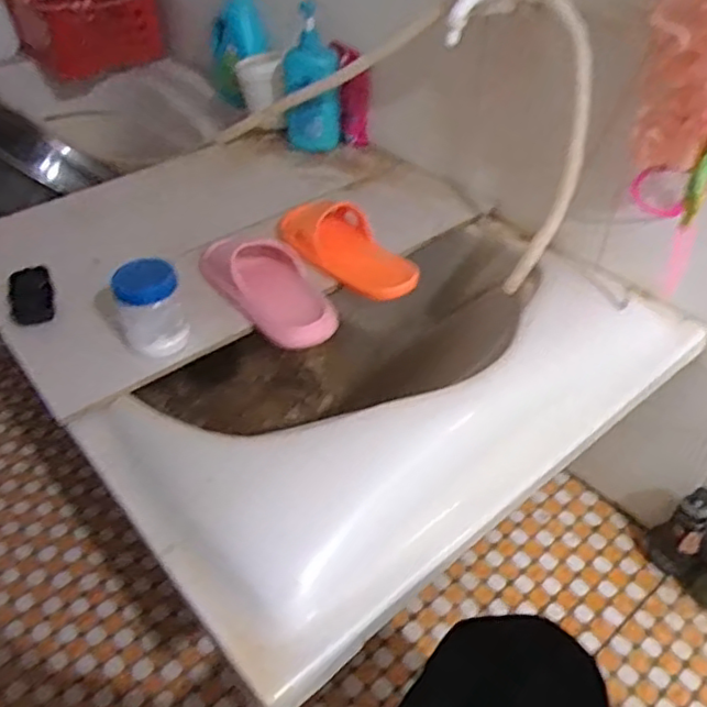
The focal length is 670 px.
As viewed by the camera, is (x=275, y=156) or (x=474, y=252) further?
(x=275, y=156)

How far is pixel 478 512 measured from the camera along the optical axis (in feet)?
2.161

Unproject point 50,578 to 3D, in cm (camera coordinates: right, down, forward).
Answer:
(-47.9, 35.6, 106.5)

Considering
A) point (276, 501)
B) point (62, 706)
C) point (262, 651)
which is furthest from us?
point (62, 706)

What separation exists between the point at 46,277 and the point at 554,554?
89.5cm

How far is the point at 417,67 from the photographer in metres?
1.020

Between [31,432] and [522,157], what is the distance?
104.2 centimetres

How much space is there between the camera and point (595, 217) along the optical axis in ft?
3.106

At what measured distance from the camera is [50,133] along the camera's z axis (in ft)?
5.882

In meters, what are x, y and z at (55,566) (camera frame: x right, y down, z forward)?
(-0.480, 0.343, 1.086)

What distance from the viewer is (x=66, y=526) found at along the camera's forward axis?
1.150 meters

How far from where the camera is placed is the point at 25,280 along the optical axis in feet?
3.006

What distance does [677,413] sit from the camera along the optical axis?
985 mm

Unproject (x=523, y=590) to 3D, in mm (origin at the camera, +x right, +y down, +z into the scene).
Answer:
(270, 376, 1076)

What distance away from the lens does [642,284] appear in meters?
0.950

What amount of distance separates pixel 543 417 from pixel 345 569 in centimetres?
27.3

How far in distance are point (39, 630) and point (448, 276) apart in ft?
2.693

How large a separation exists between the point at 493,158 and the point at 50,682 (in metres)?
1.009

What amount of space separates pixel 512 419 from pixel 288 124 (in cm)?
78.5

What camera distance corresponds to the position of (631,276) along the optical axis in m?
0.959

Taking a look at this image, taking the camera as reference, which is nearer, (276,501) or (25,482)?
(276,501)

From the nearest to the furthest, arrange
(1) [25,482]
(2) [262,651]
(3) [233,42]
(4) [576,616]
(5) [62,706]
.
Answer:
(2) [262,651] → (5) [62,706] → (4) [576,616] → (1) [25,482] → (3) [233,42]
